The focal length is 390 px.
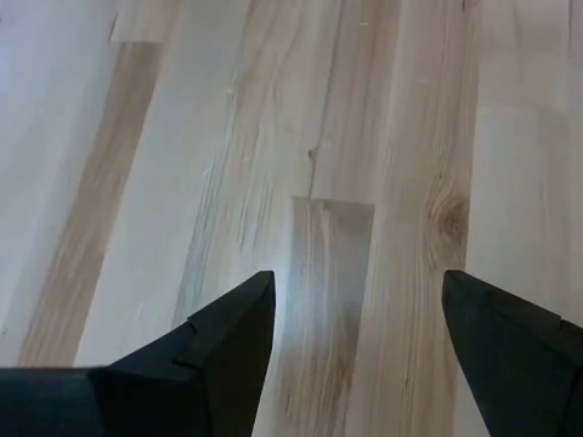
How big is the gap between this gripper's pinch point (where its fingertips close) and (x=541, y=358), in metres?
0.052

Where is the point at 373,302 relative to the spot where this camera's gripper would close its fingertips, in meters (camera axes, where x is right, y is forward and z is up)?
(0.018, 0.066, -0.018)

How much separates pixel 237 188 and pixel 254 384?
0.418 ft

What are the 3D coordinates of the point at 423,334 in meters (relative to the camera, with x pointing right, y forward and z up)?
(0.058, 0.167, -0.051)

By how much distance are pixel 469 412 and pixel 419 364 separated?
0.087 ft

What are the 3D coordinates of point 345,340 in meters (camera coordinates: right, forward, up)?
(0.024, 0.172, -0.054)

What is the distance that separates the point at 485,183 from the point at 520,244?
0.105 feet

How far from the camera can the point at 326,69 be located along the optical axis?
211mm

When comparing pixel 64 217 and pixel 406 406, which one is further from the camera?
pixel 64 217

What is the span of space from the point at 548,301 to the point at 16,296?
254 mm

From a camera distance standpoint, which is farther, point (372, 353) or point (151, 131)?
point (151, 131)

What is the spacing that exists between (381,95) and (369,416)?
0.154 meters

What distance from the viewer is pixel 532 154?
178 mm

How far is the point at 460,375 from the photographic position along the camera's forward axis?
0.523ft

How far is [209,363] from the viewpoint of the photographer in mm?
62

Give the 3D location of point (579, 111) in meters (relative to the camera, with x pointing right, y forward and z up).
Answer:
(0.140, 0.180, 0.052)

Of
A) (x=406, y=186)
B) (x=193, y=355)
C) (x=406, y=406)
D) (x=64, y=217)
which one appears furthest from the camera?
(x=64, y=217)

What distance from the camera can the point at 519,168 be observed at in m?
0.178

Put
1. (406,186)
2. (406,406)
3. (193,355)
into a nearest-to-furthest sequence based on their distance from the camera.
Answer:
(193,355) < (406,406) < (406,186)

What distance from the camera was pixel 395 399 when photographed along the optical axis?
16.2cm

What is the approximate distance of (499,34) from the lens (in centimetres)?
19.8

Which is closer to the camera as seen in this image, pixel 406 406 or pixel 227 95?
pixel 406 406

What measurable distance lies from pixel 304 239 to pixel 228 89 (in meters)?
0.096

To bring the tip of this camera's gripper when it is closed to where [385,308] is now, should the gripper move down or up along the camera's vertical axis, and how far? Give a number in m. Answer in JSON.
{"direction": "down", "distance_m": 0.020}

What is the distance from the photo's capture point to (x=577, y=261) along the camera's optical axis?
0.532ft

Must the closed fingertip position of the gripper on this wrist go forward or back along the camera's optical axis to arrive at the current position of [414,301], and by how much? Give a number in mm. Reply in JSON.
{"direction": "forward", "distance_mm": 63}

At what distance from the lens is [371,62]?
8.18 inches
